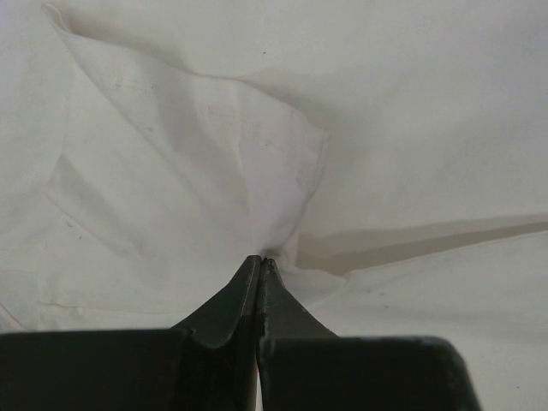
Input: is the spot at pixel (160, 197) closer than 30 centimetres to the camera
Return a boolean.
Output: True
Input: is the spot at pixel (20, 26) closer than 9 centimetres to the camera
Return a boolean.
Output: False
Input: is the spot at pixel (185, 181) closer than 40 centimetres to the camera
Return a boolean.
Output: True
Input: is the spot at pixel (402, 241) closer than 30 centimetres to the camera
Return a boolean.
Output: True
Input: is the spot at pixel (390, 190) closer than 10 centimetres to the camera
Return a boolean.
Output: False
Input: is the spot at pixel (9, 203) closer than 30 centimetres to the camera
Return a boolean.
Output: True
